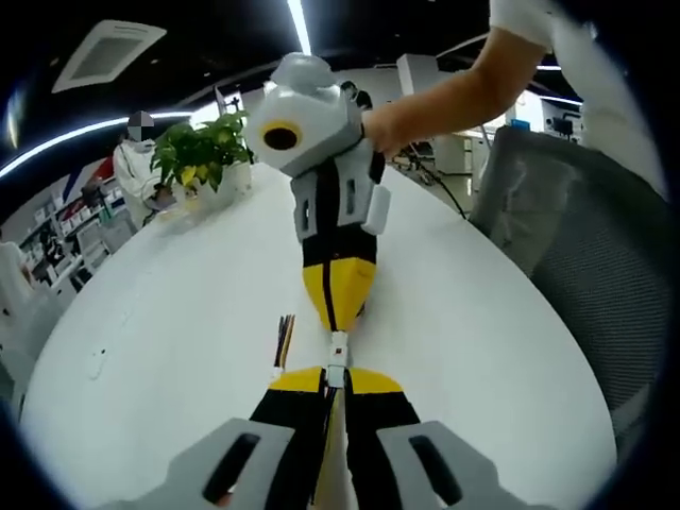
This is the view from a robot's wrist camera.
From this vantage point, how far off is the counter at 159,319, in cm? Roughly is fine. 23 centimeters, roughly.
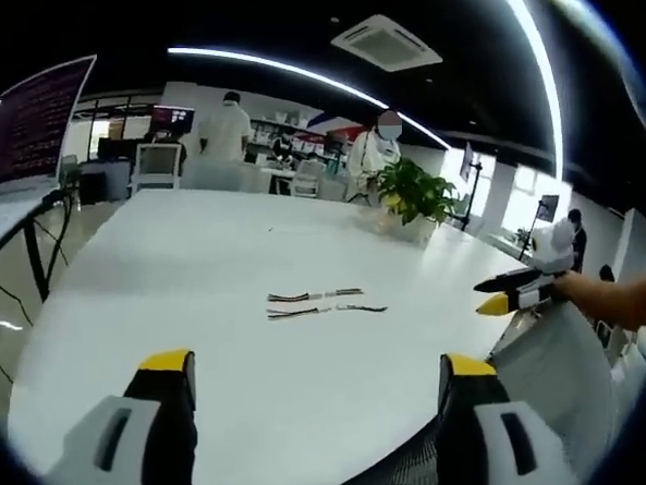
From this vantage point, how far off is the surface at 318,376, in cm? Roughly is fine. 22 centimeters, roughly.
